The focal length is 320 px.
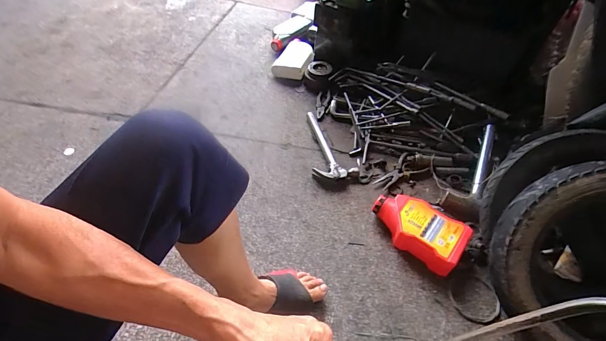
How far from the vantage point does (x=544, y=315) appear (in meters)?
0.311

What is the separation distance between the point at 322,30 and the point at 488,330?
4.291ft

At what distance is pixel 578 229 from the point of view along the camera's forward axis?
83.3 cm

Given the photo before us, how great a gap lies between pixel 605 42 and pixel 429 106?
451mm

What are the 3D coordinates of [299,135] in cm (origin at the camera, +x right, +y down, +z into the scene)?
(-1.1, -11.3, 103.9)

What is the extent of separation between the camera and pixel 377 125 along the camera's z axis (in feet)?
3.358

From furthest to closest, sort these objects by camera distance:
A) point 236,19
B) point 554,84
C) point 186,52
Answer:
1. point 236,19
2. point 186,52
3. point 554,84

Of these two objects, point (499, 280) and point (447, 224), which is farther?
point (447, 224)

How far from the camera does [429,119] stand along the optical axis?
3.411 ft

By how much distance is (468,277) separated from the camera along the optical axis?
722mm

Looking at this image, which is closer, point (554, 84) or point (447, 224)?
point (447, 224)

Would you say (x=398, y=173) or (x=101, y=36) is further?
(x=101, y=36)

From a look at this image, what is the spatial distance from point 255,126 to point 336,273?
1.848 ft

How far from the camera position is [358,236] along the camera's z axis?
783mm

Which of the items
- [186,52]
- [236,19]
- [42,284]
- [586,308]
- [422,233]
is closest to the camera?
[42,284]

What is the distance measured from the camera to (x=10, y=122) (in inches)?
39.82

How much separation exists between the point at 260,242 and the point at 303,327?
0.475 metres

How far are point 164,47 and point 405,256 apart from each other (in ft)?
4.455

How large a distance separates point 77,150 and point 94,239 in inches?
32.78

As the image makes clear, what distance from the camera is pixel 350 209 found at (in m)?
0.836

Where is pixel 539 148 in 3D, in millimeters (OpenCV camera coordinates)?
(495, -46, 681)

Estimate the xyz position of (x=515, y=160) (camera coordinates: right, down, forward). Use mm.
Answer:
(460, -22, 703)

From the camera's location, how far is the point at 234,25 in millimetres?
1708
